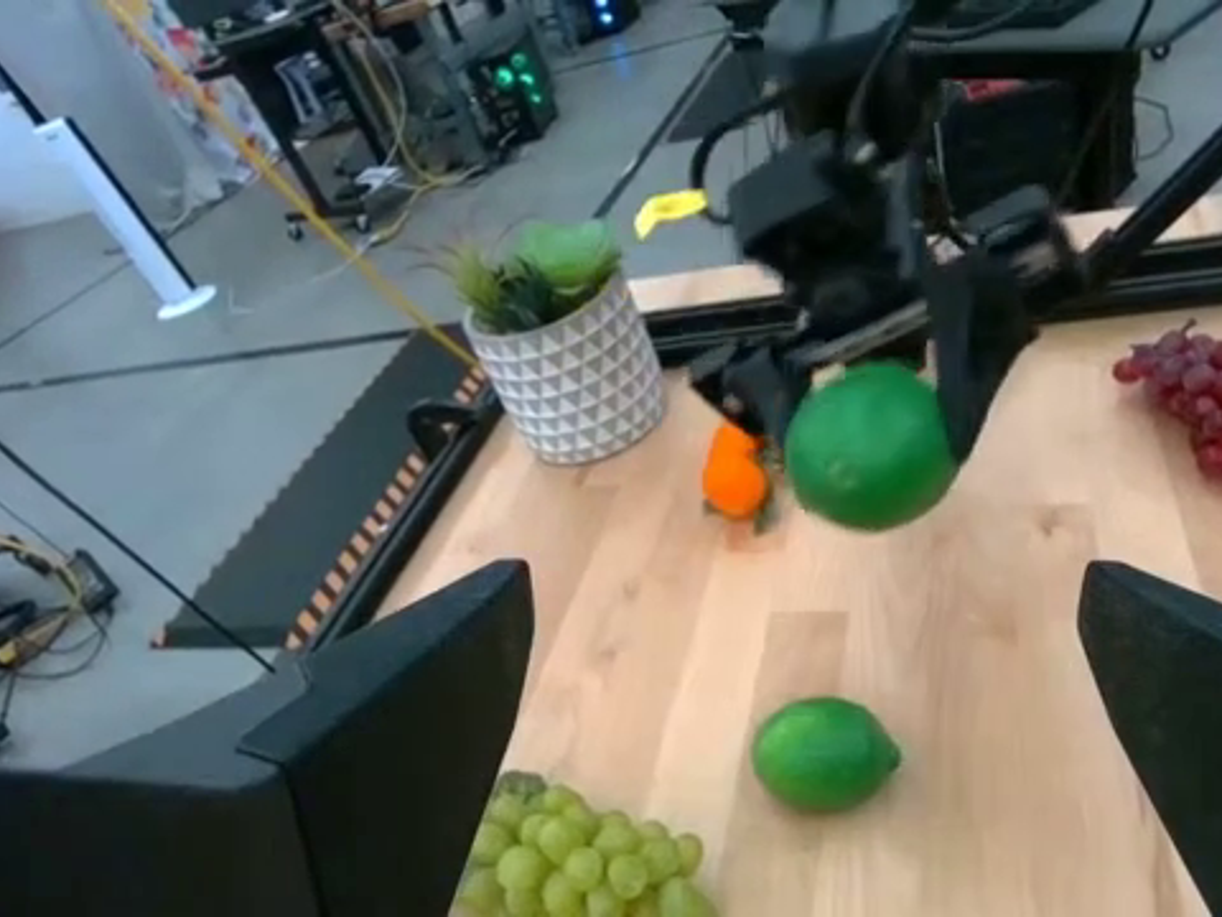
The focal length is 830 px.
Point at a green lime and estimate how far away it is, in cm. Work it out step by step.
Location: (828, 755)
Edges: (773, 792), (874, 715)
Apparent span = sqrt((874 - 773)^2 + (792 - 715)^2) = 127 px
Real span ≈ 6.0 cm
Depth = focal length * real span / apparent span = 830 * 6.0 / 127 = 39.2 cm
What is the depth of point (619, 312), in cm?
63.6
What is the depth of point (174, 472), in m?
2.822
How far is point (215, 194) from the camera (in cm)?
520.0
